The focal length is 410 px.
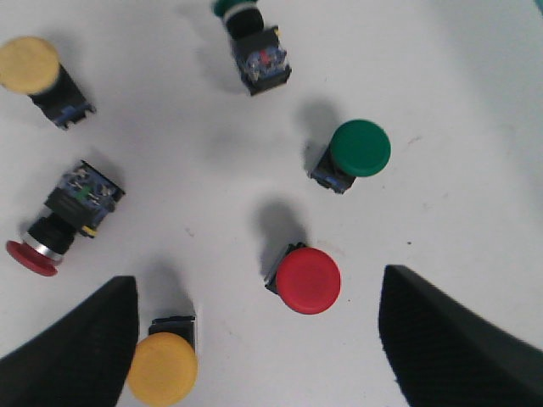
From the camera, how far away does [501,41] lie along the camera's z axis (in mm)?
367

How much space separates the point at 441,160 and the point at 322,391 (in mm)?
202

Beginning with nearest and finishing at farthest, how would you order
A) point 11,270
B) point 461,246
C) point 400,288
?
1. point 400,288
2. point 11,270
3. point 461,246

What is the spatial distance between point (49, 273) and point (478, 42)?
384 mm

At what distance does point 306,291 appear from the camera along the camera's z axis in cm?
24.6

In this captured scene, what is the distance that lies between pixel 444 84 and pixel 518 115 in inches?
2.72

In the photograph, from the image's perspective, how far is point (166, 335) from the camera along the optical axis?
0.768 feet

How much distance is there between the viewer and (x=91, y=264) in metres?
0.305

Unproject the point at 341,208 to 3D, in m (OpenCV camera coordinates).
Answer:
(0.055, 0.019, 0.329)

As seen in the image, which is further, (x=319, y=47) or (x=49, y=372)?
(x=319, y=47)

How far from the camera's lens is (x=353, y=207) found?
1.082ft

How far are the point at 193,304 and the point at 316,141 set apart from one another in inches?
6.22

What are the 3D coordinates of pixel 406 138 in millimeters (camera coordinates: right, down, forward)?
(111, -38, 343)

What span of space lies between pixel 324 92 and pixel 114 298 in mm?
280

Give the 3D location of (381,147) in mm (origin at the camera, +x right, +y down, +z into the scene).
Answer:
(69, -23, 264)

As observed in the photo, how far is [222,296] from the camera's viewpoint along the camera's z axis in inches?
12.19

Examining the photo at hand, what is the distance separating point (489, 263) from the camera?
333 mm

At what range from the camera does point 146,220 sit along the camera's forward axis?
1.029ft

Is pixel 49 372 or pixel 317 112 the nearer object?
pixel 49 372

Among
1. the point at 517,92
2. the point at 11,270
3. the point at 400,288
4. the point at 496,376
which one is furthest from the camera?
the point at 517,92

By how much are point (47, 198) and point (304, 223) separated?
0.182m

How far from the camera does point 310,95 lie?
343mm
